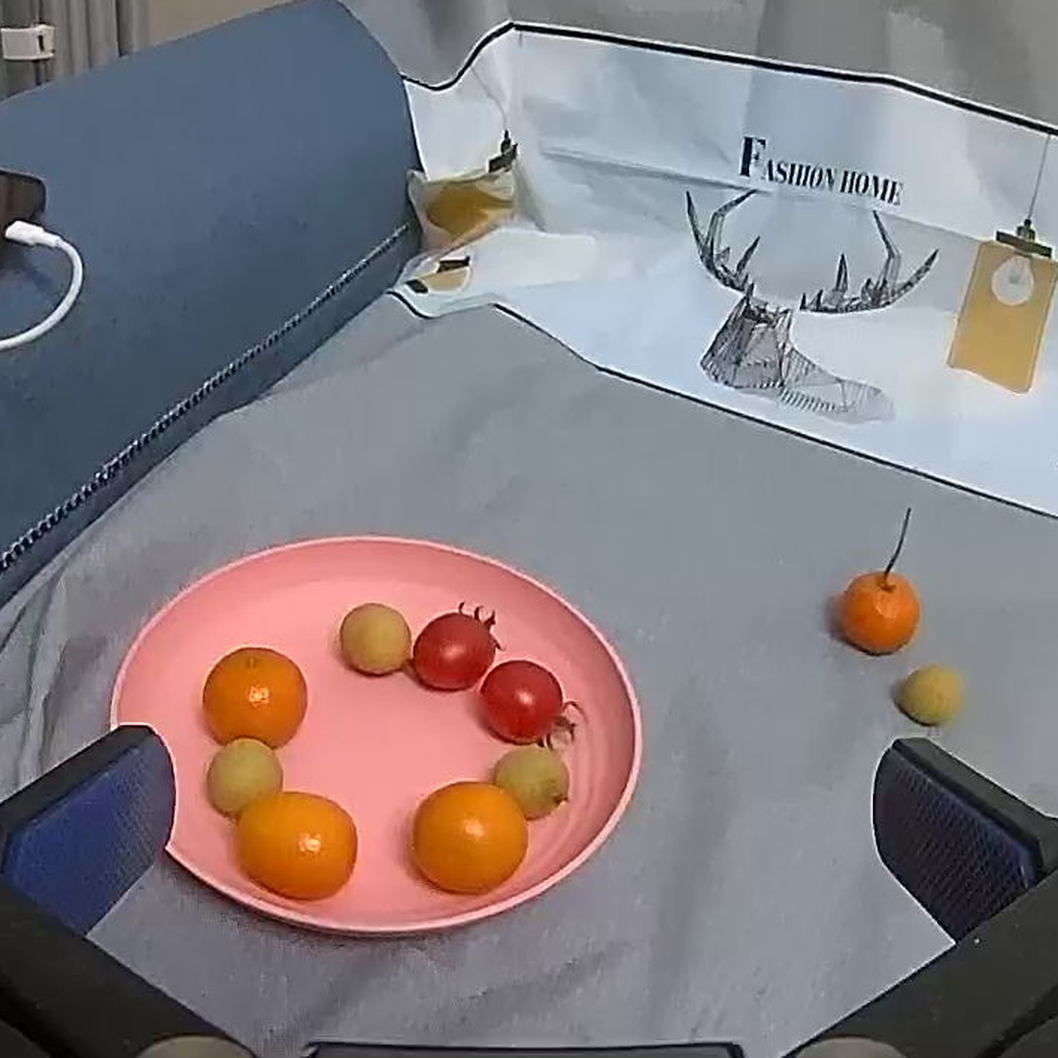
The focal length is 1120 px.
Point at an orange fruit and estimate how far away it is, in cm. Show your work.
Location: (257, 690)
Endpoints: (202, 692), (306, 701)
Size in the image = sqrt((306 - 202)^2 + (701 - 692)^2) = 104 px
Real size ≈ 4.0 cm
Distance = focal length * real size / size in the image = 1120 * 4.0 / 104 = 43.1 cm
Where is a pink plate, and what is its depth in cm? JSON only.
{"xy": [382, 743], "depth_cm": 42.6}
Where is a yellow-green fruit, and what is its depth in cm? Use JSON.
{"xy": [928, 696], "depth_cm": 46.4}
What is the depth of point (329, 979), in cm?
34.3
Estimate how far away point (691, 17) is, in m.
0.737
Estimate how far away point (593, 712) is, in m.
0.439
